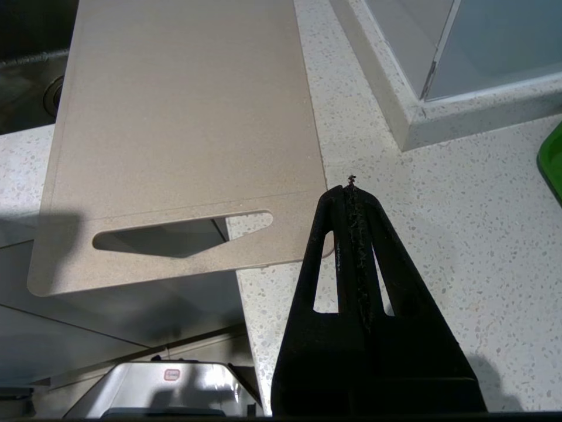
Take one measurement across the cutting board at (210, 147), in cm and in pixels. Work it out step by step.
Real size ~ 25.2 cm
Edge pixels: (51, 147), (318, 147)
Size in the image = 318 - 51 = 267 px
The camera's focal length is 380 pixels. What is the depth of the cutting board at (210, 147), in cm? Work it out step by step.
Depth = focal length * real size / size in the image = 380 * 25.2 / 267 = 35.9 cm
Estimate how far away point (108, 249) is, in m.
0.33
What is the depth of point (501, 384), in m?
0.26
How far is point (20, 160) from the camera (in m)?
0.35
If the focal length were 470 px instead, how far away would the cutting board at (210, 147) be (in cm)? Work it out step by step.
Depth = focal length * real size / size in the image = 470 * 25.2 / 267 = 44.4 cm
